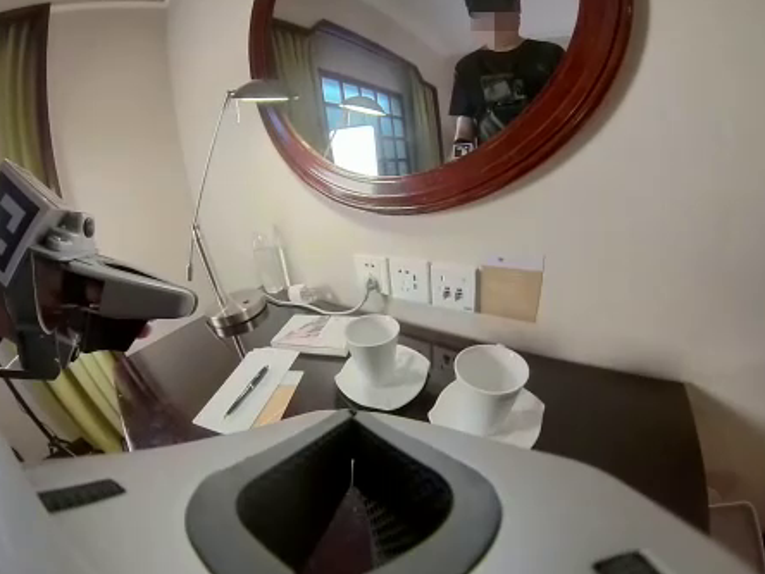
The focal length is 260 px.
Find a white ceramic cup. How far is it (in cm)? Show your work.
Pixel: (371, 335)
Edge pixels: (372, 316), (372, 383)
Size in pixels = 383 - 316 = 67 px
Physical size ≈ 10.5 cm
Distance = focal length * physical size / size in pixels = 260 * 10.5 / 67 = 40.7 cm
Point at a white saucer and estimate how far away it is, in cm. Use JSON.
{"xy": [412, 366], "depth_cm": 41.6}
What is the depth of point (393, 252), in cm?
53.2
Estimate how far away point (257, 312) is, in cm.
70.6
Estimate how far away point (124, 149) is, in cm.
86.2
